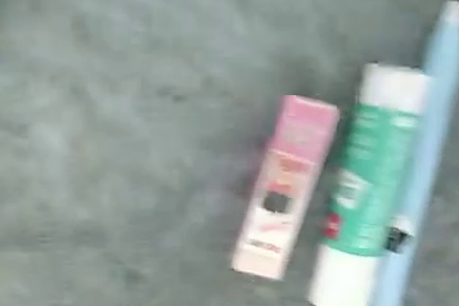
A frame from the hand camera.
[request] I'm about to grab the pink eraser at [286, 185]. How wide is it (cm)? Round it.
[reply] 2 cm
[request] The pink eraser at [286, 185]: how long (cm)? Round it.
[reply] 6 cm
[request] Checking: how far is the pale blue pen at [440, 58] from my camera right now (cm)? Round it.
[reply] 19 cm
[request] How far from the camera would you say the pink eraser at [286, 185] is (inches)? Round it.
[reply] 7 in
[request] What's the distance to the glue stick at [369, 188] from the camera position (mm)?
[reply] 187 mm
